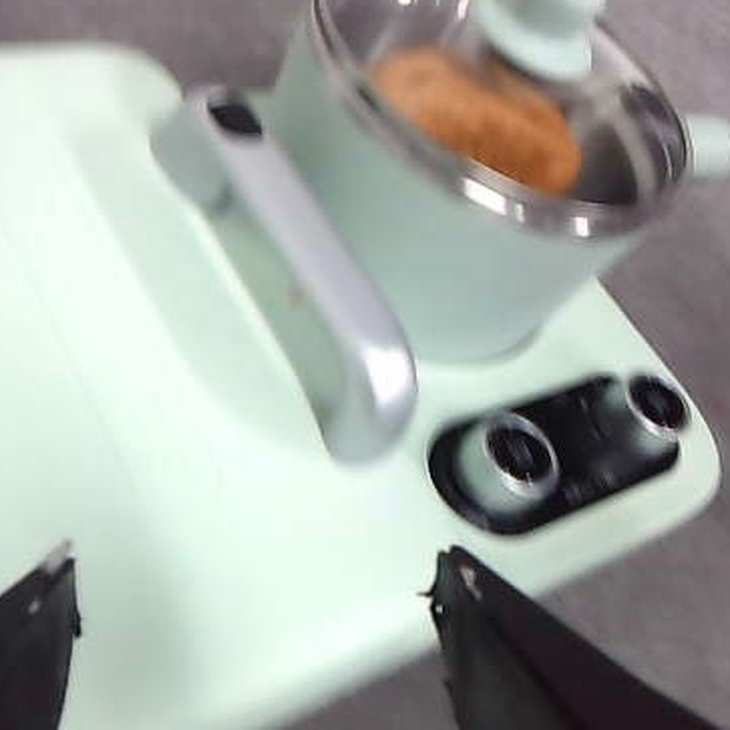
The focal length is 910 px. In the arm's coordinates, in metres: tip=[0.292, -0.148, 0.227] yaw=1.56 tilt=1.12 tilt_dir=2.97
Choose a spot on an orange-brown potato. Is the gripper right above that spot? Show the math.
Orange-brown potato: pixel (475, 117)
Where the gripper would land: below the picture
Offset right in the picture ≈ 0.101 m
Offset up in the picture ≈ 0.233 m
Picture right, in the arm's axes = (cos(yaw), sin(yaw)) = (cos(1.56), sin(1.56)) = (0.011, 1.000)
Picture up, in the arm's axes = (-sin(yaw), cos(yaw)) = (-1.000, 0.011)
Move = offset right × picture right + offset up × picture up = 0.101 × (0.011, 1.000) + 0.233 × (-1.000, 0.011) = (-0.232, 0.104) m
Goal = tip + move = (0.292, -0.148) + (-0.232, 0.104) = (0.060, -0.044) m
Distance to move = √((-0.232)² + 0.104²) = 0.254 m
Lined up (within 0.02 m)? 0.254 ≥ 0.02, so no
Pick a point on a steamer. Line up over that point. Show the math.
Steamer: pixel (405, 230)
Where the gripper would land: below the picture
Offset right in the picture ≈ 0.077 m
Offset up in the picture ≈ 0.185 m
Picture right, in the arm's axes = (cos(yaw), sin(yaw)) = (cos(1.56), sin(1.56)) = (0.011, 1.000)
Picture up, in the arm's axes = (-sin(yaw), cos(yaw)) = (-1.000, 0.011)
Move = offset right × picture right + offset up × picture up = 0.077 × (0.011, 1.000) + 0.185 × (-1.000, 0.011) = (-0.184, 0.079) m
Goal = tip + move = (0.292, -0.148) + (-0.184, 0.079) = (0.108, -0.069) m
Distance to move = √((-0.184)² + 0.079²) = 0.200 m
Lined up to begin with (within 0.02 m)? 0.200 ≥ 0.02, so no
